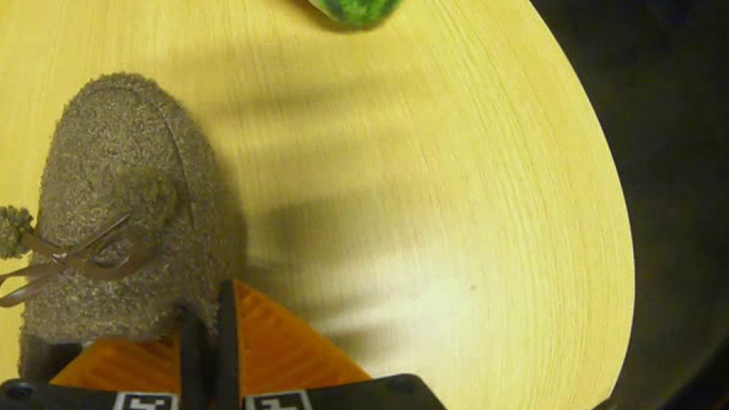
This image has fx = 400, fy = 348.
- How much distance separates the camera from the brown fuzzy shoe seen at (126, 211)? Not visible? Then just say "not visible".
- 4.6 in
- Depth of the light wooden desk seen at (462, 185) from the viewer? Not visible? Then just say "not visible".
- 8.9 in
